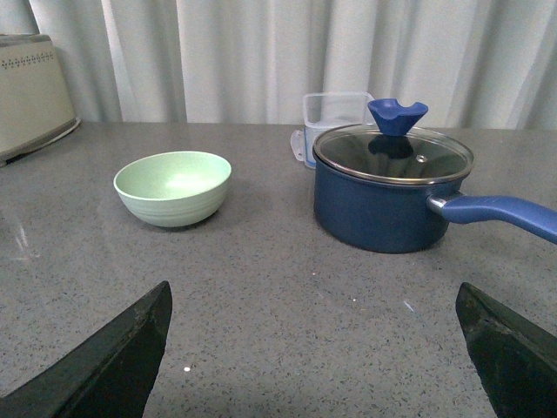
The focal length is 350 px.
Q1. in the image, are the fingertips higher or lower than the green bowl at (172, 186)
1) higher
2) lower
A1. 2

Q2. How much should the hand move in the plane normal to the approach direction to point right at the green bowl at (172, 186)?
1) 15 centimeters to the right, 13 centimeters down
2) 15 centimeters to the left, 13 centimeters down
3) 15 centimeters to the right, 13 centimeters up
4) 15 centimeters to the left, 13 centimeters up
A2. 2

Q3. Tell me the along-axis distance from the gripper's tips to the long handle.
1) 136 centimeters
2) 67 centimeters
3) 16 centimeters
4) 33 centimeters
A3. 3

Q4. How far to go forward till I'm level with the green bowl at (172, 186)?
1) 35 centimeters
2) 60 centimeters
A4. 1

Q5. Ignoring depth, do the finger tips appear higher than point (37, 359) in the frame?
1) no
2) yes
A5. 2

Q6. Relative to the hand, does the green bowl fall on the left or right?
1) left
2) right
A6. 1

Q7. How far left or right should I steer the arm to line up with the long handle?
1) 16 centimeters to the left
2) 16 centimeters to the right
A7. 2

